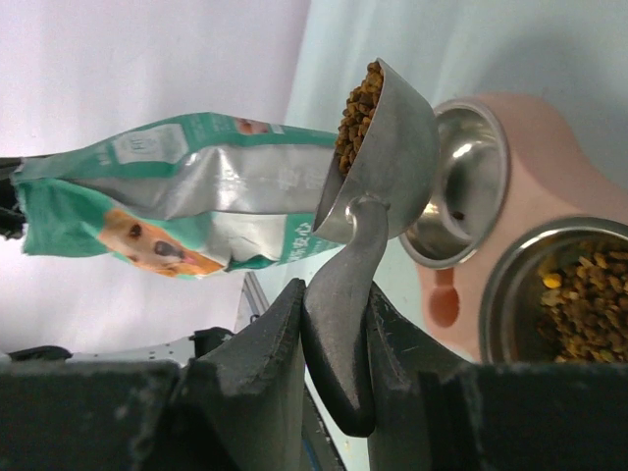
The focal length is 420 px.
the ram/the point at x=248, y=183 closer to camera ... can't see any ram
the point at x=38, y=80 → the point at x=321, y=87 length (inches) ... 20.0
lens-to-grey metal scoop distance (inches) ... 6.7
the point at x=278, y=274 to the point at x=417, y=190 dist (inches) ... 26.5
